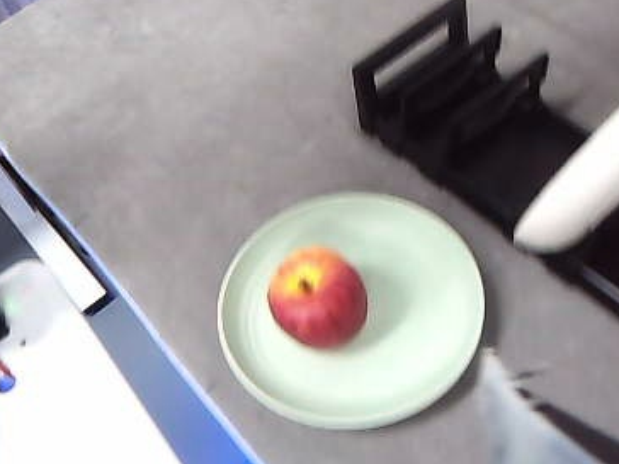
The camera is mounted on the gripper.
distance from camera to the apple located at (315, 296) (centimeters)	54.2
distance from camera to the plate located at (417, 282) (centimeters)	60.6
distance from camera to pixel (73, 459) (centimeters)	56.9
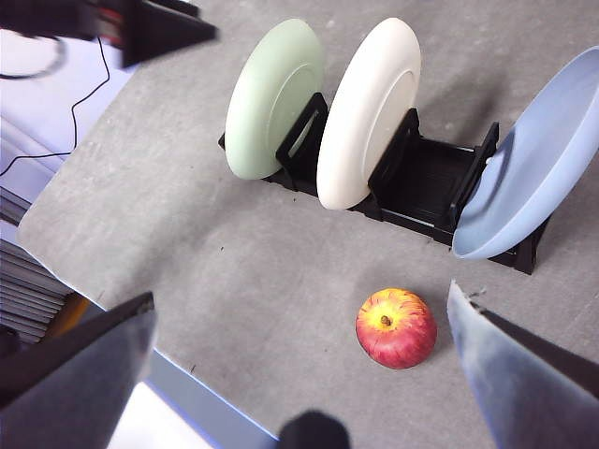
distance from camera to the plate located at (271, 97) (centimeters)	44.8
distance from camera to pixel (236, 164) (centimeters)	48.7
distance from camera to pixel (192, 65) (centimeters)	83.8
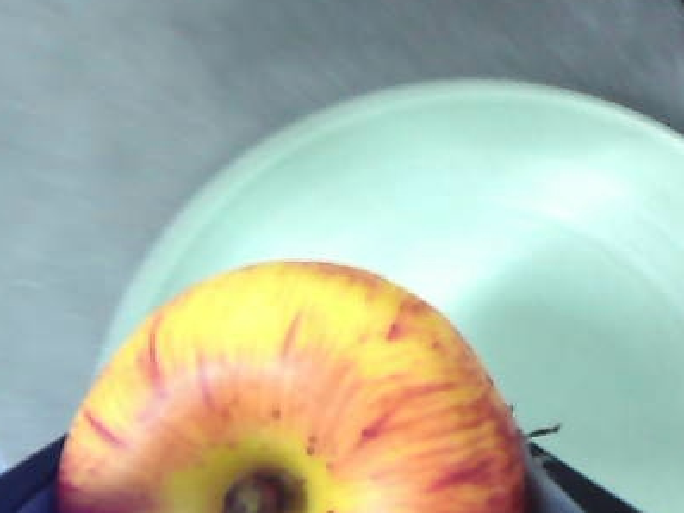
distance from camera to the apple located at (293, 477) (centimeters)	9.8
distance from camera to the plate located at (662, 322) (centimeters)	21.7
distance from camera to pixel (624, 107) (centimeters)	23.7
